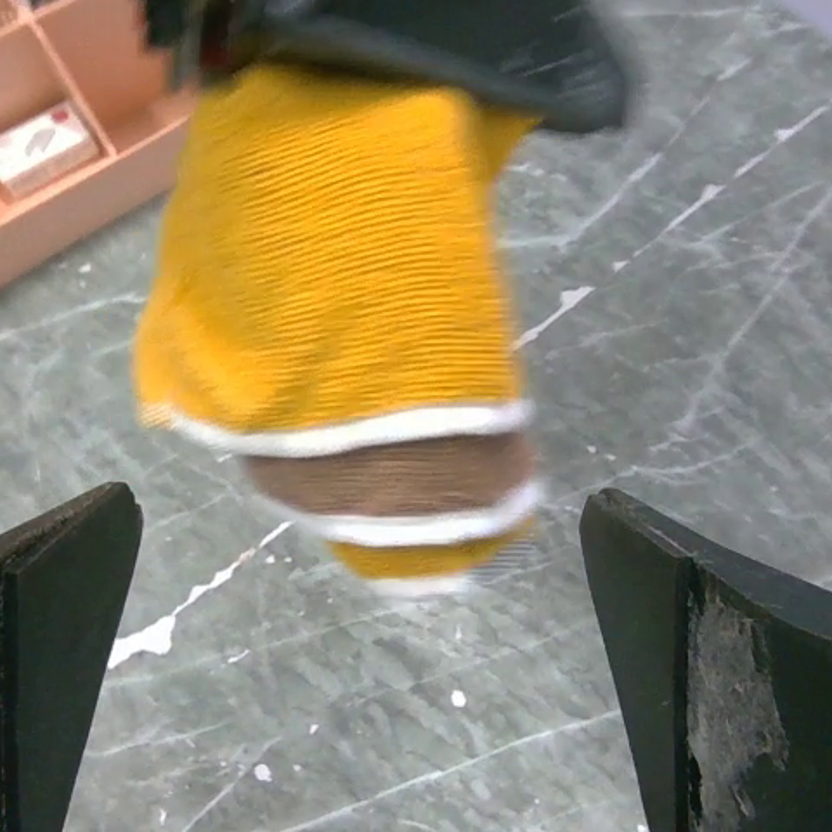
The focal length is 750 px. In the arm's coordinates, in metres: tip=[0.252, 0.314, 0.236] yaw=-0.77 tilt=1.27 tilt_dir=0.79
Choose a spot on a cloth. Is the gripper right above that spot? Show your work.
Cloth: at (326, 363)
Where the gripper would land: (358, 506)
Error right in the image ~ -0.006 m
Error up in the image ~ 0.019 m
Image right, in the arm's axes = (cos(yaw), sin(yaw)) = (cos(-0.77), sin(-0.77)) = (0.718, -0.696)
Image up, in the arm's axes = (-sin(yaw), cos(yaw)) = (0.696, 0.718)
Move = error right * image right + error up * image up = -0.006 * (0.718, -0.696) + 0.019 * (0.696, 0.718) = (0.009, 0.018) m
New position = tip + move = (0.252, 0.314) + (0.009, 0.018) = (0.261, 0.332) m
Length of the move = sqrt(0.009**2 + 0.018**2) = 0.02012 m
Lined up (within 0.02 m)? 0.02012 >= 0.02, so no
